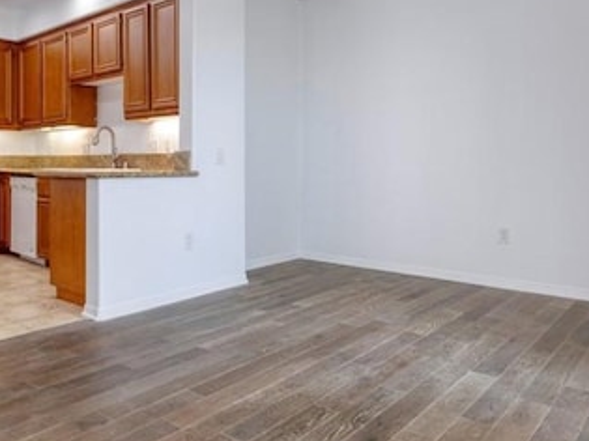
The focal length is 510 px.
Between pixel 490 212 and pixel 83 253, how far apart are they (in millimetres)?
3196

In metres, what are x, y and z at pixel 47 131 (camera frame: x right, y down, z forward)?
(-3.07, -1.12, 6.28)

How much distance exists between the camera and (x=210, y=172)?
4056 millimetres

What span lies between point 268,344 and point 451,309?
1.44 metres

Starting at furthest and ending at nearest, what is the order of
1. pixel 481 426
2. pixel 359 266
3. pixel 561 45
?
pixel 359 266 → pixel 561 45 → pixel 481 426

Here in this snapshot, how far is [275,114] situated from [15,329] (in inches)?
121

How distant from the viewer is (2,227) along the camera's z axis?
227 inches

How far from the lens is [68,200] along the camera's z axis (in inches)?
144

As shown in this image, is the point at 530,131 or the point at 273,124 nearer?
the point at 530,131

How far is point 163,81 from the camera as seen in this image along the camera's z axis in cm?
416

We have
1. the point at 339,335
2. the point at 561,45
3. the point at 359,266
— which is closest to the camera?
the point at 339,335

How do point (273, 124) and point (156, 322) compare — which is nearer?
point (156, 322)

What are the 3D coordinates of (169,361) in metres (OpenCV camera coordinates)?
(-0.65, 0.71, 2.72)

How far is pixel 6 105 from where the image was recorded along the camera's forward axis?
19.6ft

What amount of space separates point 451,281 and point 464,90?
65.0 inches

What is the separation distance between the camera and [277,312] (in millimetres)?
3568

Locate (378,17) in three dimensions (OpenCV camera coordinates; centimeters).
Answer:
(82, -199, 482)

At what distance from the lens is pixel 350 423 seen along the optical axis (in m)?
2.12

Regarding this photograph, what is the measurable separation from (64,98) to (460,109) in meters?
4.00

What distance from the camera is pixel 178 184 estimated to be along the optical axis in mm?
3845

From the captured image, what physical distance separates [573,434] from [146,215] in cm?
279

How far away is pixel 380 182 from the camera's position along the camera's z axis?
497 cm

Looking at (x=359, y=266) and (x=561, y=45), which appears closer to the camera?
(x=561, y=45)
